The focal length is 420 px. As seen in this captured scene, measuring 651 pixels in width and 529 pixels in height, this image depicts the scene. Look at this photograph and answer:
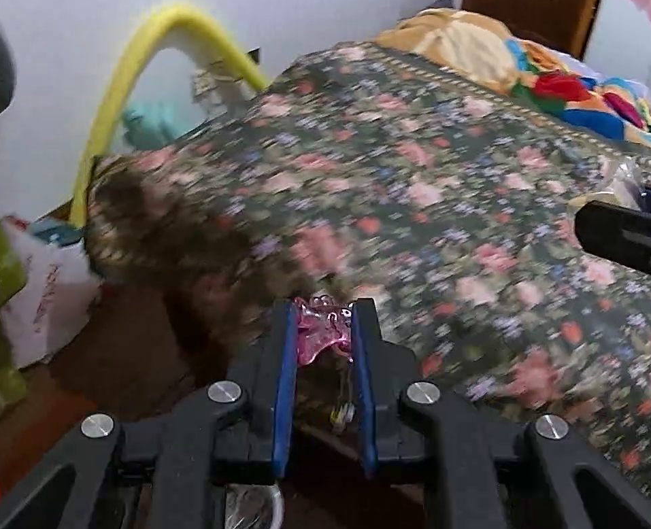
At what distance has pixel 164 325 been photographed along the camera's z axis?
88.4 cm

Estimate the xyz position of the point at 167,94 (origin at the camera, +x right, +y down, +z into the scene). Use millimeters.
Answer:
(-467, -484, 1084)

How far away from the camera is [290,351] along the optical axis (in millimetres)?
97

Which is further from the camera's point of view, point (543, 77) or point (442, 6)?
point (442, 6)

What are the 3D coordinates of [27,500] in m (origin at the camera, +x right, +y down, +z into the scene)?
(-0.050, 0.043, 0.049)

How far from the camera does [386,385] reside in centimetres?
8.5

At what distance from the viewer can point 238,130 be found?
0.557 m

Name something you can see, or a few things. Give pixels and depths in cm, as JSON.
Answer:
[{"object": "dark floral cover", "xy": [462, 205], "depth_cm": 53.2}, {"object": "yellow foam tube", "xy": [175, 17], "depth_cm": 91.8}, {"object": "pink crinkled plastic wrapper", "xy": [322, 329], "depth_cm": 12.6}]

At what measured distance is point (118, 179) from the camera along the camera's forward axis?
505 millimetres

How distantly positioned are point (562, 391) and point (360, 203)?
30.8 cm

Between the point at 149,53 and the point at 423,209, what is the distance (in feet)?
2.909

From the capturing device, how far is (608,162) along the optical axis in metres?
0.582

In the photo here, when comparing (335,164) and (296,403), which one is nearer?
(296,403)

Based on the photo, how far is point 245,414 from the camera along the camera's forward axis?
0.078 meters

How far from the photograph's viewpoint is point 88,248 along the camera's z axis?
1.768 ft

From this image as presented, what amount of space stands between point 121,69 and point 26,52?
27.6 centimetres

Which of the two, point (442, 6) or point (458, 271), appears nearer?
point (458, 271)

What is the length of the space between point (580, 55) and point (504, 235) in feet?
6.448
